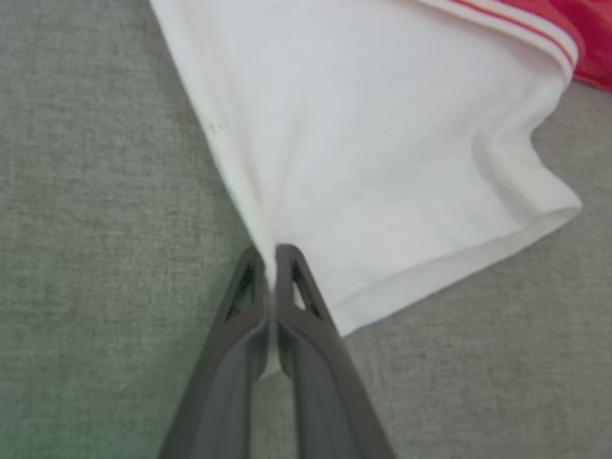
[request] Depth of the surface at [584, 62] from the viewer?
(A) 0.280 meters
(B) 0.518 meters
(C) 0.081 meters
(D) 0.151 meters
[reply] D
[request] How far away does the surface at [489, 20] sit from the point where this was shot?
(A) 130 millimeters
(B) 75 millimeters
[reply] A
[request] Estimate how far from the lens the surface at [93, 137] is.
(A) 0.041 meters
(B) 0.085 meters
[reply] B
